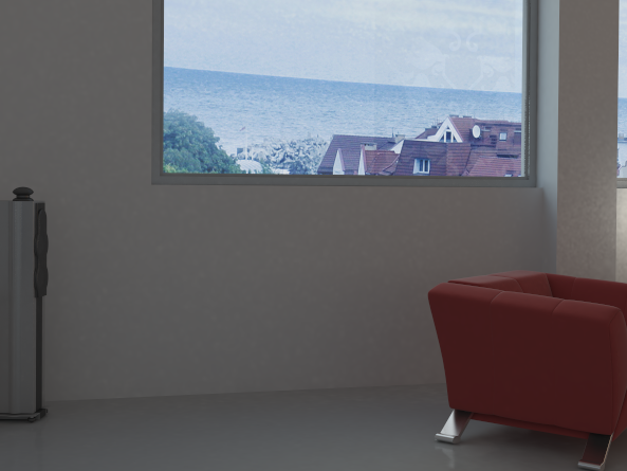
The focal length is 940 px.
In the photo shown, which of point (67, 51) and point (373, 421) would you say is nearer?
point (373, 421)

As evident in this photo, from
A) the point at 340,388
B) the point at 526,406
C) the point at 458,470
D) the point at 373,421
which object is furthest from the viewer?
the point at 340,388

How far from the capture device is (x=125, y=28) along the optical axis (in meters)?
5.26

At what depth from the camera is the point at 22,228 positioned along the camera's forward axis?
15.7 ft

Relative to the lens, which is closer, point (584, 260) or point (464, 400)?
point (464, 400)

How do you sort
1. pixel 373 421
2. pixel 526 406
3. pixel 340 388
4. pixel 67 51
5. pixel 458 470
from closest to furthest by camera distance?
1. pixel 458 470
2. pixel 526 406
3. pixel 373 421
4. pixel 67 51
5. pixel 340 388

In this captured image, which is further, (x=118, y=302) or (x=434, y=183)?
(x=434, y=183)

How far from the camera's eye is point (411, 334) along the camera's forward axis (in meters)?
5.69

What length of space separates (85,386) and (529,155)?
9.91ft

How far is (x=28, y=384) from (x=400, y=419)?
6.21ft

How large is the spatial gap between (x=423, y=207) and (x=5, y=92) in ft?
8.10

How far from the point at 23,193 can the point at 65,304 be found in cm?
76

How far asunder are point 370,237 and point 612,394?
1.97m

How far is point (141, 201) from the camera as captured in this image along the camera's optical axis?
17.5 feet

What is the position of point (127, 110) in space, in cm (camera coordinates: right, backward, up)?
(-104, -529, 70)

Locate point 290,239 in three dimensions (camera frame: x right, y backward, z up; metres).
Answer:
(-0.13, -5.51, -0.02)

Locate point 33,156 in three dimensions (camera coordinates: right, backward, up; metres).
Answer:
(-1.53, -5.21, 0.44)

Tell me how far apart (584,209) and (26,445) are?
11.2ft

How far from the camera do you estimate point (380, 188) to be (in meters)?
5.60

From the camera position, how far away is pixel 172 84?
17.9 feet

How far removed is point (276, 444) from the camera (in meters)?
4.41

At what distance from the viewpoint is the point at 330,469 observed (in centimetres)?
402

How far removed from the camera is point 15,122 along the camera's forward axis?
5177 mm
